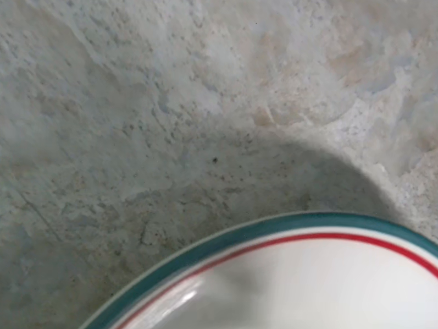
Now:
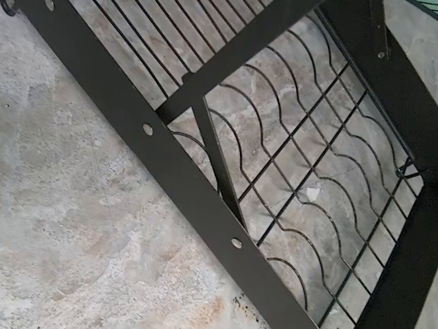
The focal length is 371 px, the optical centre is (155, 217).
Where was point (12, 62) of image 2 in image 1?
out of view
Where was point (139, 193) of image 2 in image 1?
[437, 5]
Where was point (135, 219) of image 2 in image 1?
[415, 50]
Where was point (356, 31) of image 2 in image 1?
out of view
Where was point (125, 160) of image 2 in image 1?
out of view
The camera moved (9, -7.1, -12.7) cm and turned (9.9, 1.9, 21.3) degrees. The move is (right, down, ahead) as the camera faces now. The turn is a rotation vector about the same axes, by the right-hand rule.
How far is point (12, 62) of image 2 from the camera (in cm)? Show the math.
Same point in image 1: out of view, so can't triangulate
Estimated depth ≈ 27.0 cm
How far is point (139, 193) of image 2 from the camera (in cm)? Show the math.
Same point in image 1: (437, 5)
Lens distortion: small, but non-square pixels can throw off triangulation
Estimated depth ≈ 29.6 cm
